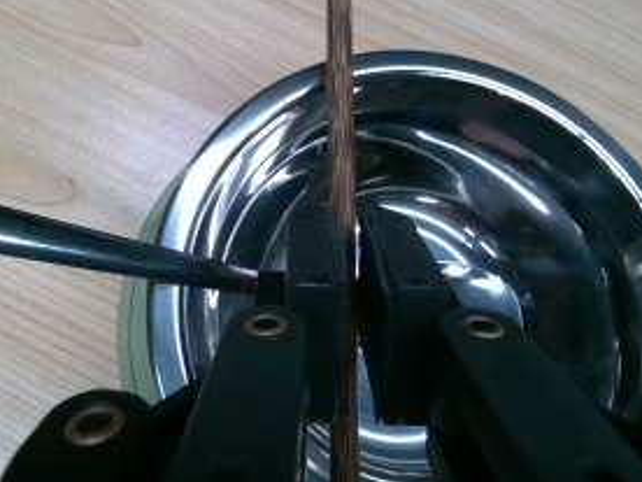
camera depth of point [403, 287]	7.7 cm
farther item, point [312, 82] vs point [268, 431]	point [312, 82]
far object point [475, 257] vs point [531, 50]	point [531, 50]
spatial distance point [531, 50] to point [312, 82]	13.2 cm
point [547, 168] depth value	14.8 cm
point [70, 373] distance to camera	15.1 cm
